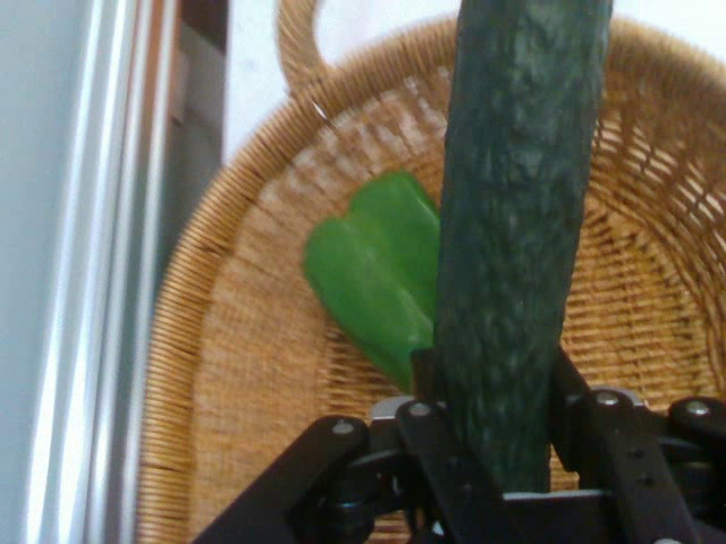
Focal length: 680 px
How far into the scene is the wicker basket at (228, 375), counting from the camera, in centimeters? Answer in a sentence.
It's 32.3 centimeters away.
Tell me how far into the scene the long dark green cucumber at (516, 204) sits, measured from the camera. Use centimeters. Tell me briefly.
Looks like 14.1 centimeters.
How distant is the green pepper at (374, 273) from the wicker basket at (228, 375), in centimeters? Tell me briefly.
Approximately 10.1 centimeters.
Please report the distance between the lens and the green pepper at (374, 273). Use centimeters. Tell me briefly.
About 26.6 centimeters.
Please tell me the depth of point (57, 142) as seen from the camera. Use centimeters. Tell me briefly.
Approximately 57.3 centimeters.
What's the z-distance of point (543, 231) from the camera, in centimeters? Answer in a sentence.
It's about 14.3 centimeters away.
